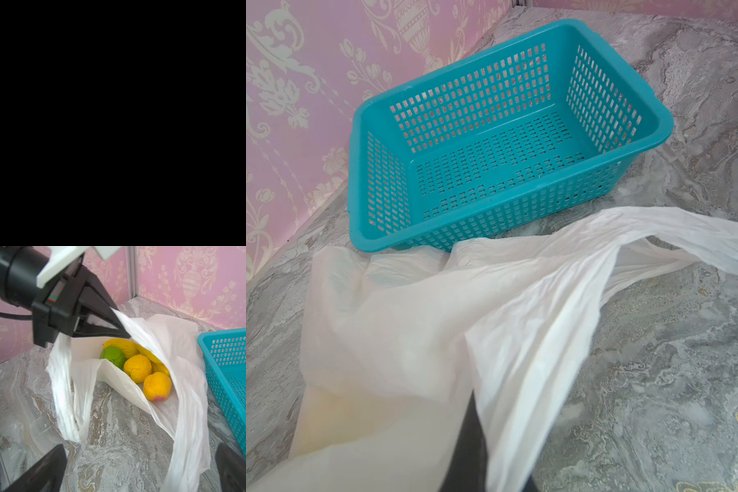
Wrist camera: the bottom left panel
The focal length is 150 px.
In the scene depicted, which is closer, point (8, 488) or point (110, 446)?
point (8, 488)

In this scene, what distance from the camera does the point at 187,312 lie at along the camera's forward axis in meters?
0.652

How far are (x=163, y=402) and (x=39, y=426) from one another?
11.62 inches

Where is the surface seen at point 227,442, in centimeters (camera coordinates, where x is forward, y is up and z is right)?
(29.8, -14.2, 21.8)

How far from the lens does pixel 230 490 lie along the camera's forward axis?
7.6cm

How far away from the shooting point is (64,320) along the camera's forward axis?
0.144 m

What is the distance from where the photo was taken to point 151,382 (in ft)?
1.157

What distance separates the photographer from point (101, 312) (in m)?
0.168

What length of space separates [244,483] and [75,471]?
31.2 cm

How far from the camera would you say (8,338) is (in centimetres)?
58.8

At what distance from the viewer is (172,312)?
2.158 ft

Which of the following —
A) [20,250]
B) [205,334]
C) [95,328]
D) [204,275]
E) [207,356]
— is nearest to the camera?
[20,250]

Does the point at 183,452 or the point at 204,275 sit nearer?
the point at 183,452

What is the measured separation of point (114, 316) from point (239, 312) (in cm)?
54.3

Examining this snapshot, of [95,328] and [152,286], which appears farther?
[152,286]

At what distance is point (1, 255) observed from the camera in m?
0.143

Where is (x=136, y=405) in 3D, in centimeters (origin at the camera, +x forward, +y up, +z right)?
(36.8, -8.1, 3.5)

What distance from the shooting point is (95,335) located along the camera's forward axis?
0.202 metres

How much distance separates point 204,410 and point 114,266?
73.4 centimetres

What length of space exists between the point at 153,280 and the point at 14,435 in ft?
2.448

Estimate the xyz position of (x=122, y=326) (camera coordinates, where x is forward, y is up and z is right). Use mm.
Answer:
(188, 50, 1)

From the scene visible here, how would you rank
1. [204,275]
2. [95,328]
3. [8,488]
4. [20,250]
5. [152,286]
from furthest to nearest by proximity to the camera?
[152,286]
[204,275]
[95,328]
[20,250]
[8,488]

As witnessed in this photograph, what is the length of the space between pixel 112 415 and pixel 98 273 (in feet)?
1.937
